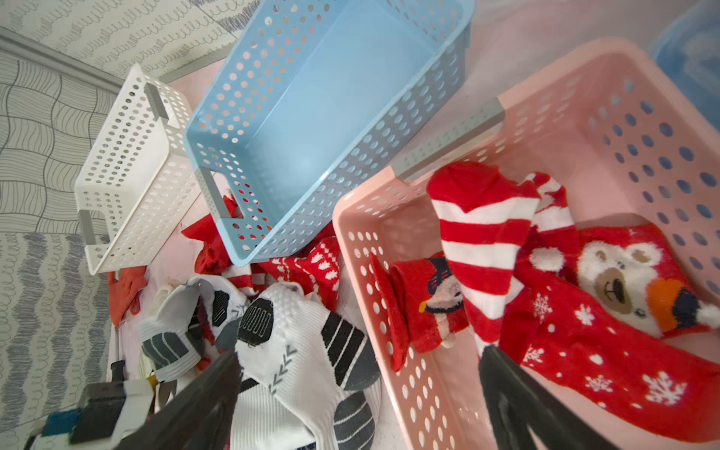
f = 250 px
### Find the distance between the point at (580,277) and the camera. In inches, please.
~7.3 inches.

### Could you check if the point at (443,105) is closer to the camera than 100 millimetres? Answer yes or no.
No.

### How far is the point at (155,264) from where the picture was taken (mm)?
~501 millimetres.

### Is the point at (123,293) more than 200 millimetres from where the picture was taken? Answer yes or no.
Yes.

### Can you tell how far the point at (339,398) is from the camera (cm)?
~23.5 centimetres.

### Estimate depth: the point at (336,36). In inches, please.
~12.8 inches.

